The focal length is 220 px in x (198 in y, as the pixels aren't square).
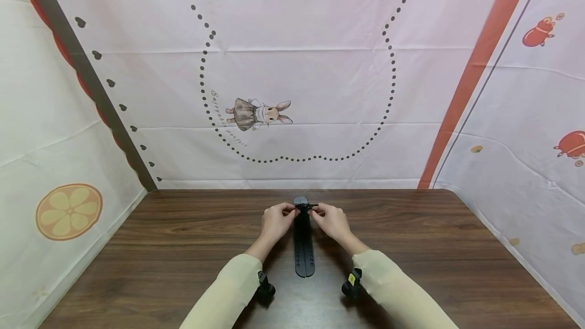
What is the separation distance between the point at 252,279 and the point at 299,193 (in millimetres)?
345

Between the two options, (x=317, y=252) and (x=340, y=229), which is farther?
(x=317, y=252)

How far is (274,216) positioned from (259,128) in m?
0.271

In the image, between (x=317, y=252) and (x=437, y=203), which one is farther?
(x=437, y=203)

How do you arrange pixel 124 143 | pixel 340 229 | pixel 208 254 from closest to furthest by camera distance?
pixel 340 229
pixel 208 254
pixel 124 143

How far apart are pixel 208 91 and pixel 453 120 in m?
0.650

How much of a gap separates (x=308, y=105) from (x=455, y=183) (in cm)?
53.9

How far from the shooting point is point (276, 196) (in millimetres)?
687

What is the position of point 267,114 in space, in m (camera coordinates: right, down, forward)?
(-0.080, -0.147, 0.583)

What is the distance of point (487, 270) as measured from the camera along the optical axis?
482 millimetres

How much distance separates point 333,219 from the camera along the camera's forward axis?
1.617 feet

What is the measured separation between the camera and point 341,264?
0.492m

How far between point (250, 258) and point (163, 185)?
1.537 feet

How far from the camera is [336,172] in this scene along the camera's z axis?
0.680 m

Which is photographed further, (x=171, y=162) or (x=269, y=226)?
(x=171, y=162)

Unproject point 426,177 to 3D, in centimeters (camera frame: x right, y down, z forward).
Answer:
(41.3, 4.7, 69.2)

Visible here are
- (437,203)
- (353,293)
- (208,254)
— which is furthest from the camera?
(437,203)

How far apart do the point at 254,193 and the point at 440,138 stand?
587mm

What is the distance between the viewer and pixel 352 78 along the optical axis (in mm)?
537

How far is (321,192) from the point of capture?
27.66 inches

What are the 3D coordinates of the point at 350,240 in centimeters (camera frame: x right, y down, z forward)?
(10.9, 17.3, 44.1)

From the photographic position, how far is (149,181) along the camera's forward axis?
0.678 meters

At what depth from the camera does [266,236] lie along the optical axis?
448 millimetres
